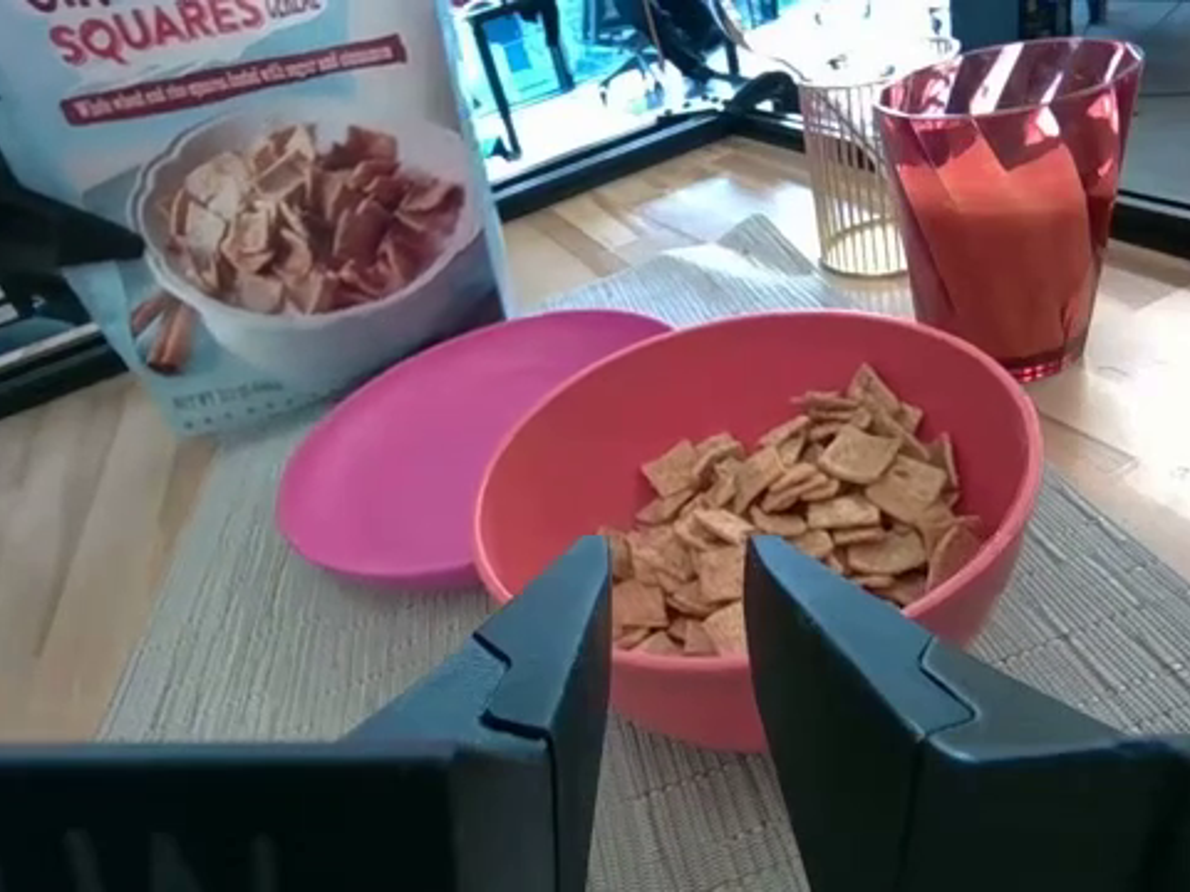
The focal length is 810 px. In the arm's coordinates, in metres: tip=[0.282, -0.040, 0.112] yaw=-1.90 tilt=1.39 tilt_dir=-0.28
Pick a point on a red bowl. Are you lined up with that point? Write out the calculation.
Red bowl: at (712, 380)
Where the gripper would land if it went straight down: below the picture
Error right in the picture ≈ 0.007 m
Error up in the picture ≈ 0.169 m
Picture right, in the arm's axes = (cos(yaw), sin(yaw)) = (cos(-1.90), sin(-1.90)) = (-0.323, -0.946)
Picture up, in the arm's axes = (-sin(yaw), cos(yaw)) = (0.946, -0.323)
Move = error right × picture right + error up × picture up = 0.007 × (-0.323, -0.946) + 0.169 × (0.946, -0.323) = (0.158, -0.061) m
Target = tip + move = (0.282, -0.040) + (0.158, -0.061) = (0.440, -0.101) m
Length of the move = √(0.158² + (-0.061)²) = 0.169 m
Lined up (within 0.02 m)? 0.169 ≥ 0.02, so no
